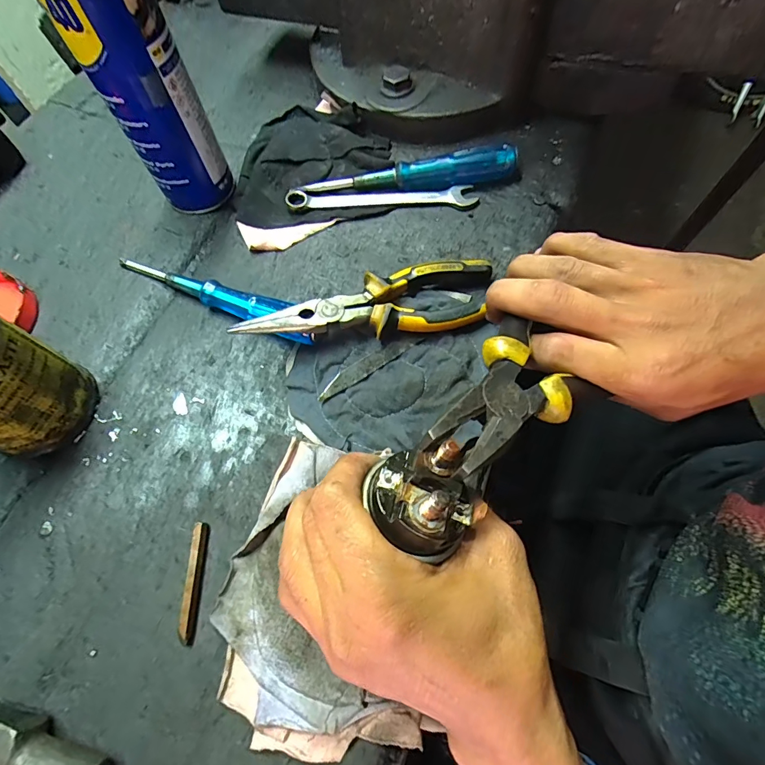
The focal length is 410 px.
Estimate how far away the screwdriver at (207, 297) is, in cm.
33.3
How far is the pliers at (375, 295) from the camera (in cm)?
30.5
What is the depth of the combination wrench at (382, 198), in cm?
36.7
